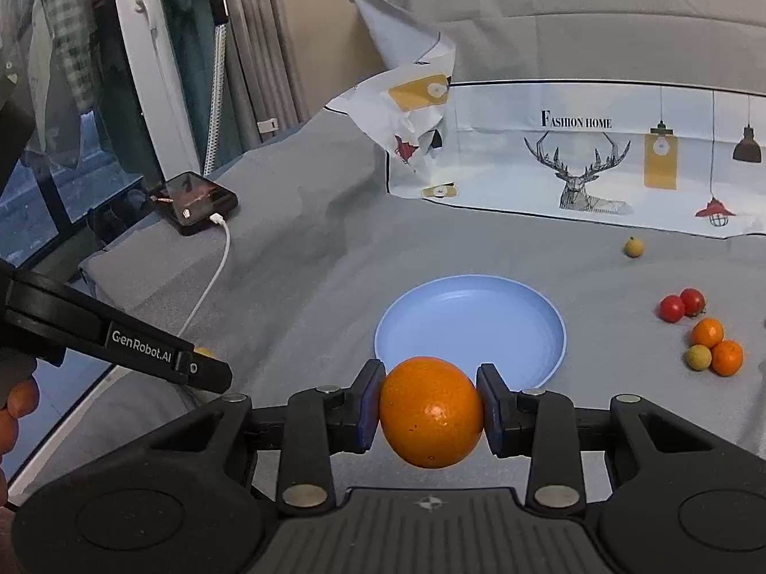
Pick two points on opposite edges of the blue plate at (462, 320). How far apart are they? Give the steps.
Physical size: about 19.7 cm
Opposite edges: (384, 314), (565, 343)
Size in the image = sqrt((565 - 384)^2 + (343 - 314)^2) = 183 px
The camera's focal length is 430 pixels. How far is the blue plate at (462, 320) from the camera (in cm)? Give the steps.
Depth = focal length * physical size / size in the image = 430 * 19.7 / 183 = 46.3 cm
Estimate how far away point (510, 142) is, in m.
0.754
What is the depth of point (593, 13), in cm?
59.5
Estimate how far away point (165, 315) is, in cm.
35.3
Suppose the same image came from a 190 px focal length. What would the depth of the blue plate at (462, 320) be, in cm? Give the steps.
Depth = focal length * physical size / size in the image = 190 * 19.7 / 183 = 20.5 cm
